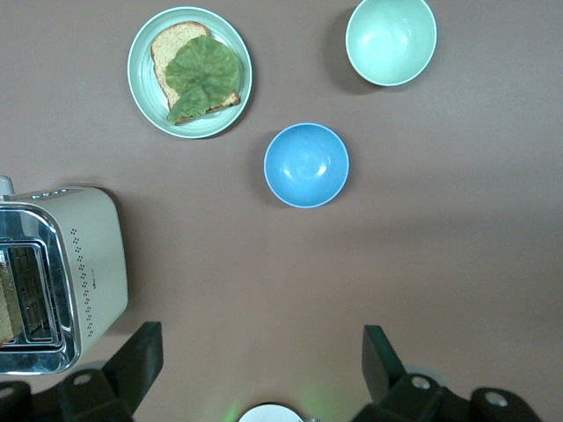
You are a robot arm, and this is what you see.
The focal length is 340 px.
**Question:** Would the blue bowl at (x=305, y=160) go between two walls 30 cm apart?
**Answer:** yes

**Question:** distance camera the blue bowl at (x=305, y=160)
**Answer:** 58.7 cm

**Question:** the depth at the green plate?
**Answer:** 56.2 cm

